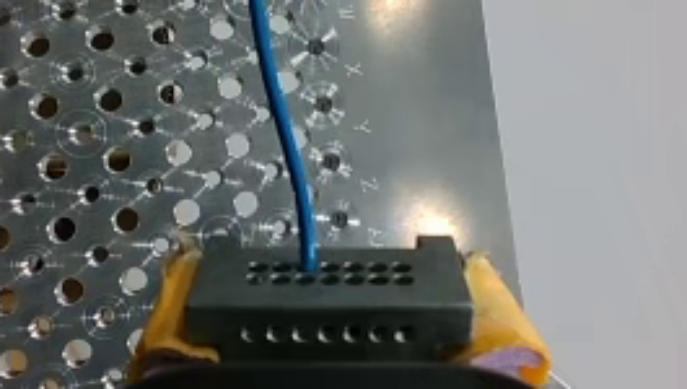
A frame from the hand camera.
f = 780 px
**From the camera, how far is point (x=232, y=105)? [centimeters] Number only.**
25.9

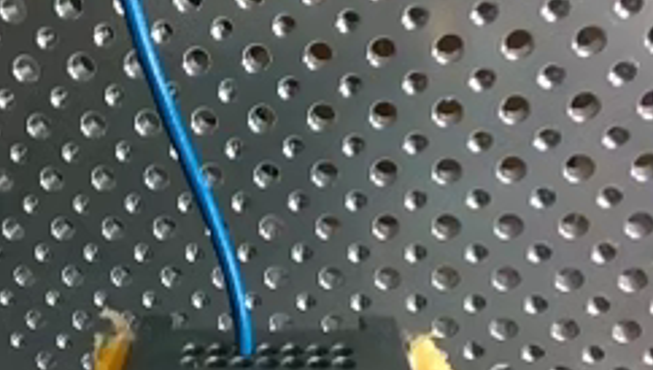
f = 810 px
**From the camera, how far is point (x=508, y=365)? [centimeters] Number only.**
30.0

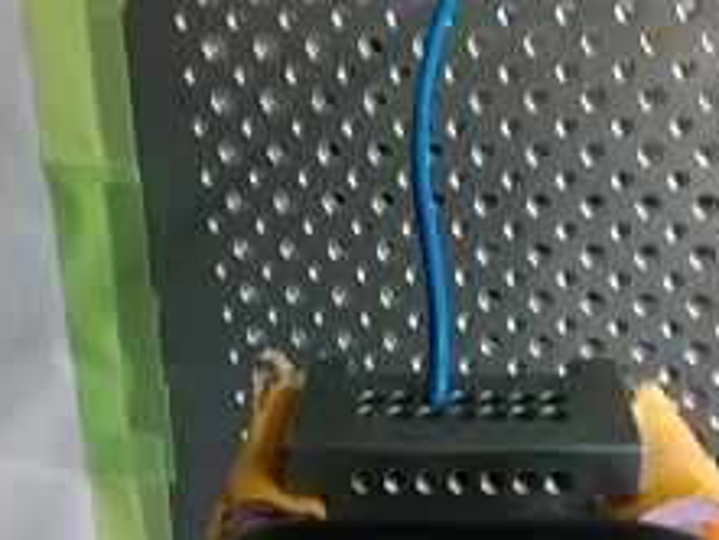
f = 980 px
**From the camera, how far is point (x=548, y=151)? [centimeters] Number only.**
35.7

